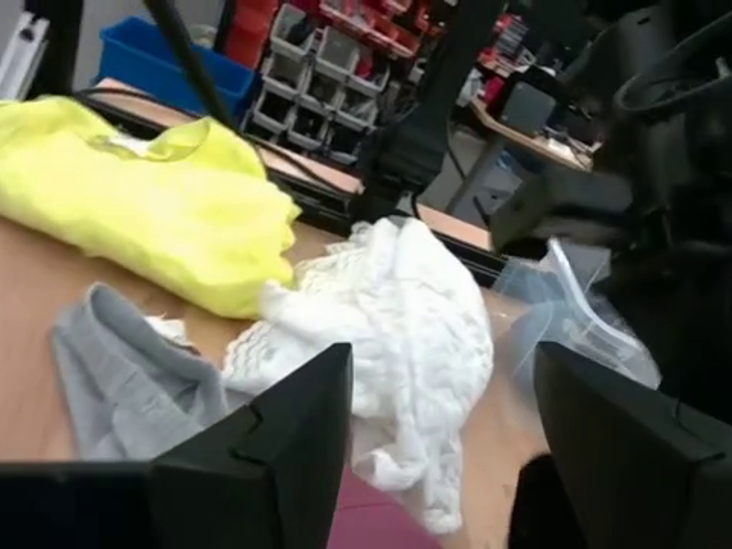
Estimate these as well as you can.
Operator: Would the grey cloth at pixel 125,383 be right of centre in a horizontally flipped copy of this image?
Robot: yes
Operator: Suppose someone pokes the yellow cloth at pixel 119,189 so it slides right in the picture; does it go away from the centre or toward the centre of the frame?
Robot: toward the centre
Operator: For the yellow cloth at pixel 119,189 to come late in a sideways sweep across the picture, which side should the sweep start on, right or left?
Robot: right
